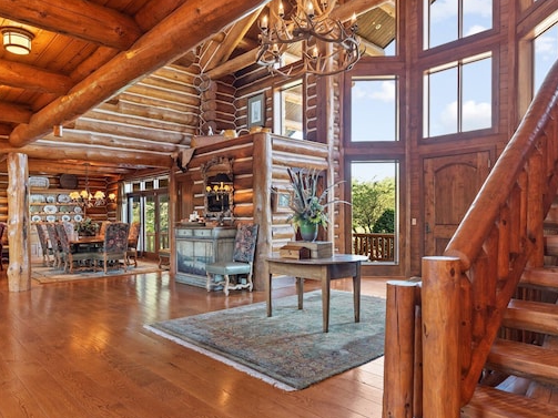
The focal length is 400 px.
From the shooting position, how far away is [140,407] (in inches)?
103

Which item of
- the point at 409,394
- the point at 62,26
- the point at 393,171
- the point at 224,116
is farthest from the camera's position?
the point at 224,116

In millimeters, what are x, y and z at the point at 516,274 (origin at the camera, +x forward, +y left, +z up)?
(2227, -1322, -364)

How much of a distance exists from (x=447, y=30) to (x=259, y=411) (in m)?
7.97

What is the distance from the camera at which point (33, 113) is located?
6065 millimetres

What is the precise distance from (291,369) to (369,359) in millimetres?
728

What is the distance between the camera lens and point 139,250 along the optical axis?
12801mm

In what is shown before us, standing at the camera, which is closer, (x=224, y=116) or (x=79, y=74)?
(x=79, y=74)

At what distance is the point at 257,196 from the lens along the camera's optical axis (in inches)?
278

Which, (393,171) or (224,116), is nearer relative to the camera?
(393,171)

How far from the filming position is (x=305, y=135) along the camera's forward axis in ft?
28.7

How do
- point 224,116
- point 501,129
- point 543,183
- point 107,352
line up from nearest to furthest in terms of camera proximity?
point 543,183 → point 107,352 → point 501,129 → point 224,116

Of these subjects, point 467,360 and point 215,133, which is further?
point 215,133

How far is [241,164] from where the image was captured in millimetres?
7774

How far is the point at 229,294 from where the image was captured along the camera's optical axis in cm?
645

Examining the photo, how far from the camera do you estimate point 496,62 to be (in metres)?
7.07

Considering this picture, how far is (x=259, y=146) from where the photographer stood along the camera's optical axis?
280 inches

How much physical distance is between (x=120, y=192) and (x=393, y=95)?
962 centimetres

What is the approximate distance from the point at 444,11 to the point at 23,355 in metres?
8.86

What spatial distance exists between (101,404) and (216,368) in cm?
92

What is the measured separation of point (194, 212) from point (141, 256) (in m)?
4.78

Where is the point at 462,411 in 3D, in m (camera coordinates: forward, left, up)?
(1.82, -0.83, -0.93)

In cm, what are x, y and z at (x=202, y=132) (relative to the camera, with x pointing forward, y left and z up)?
(986, 190, 190)
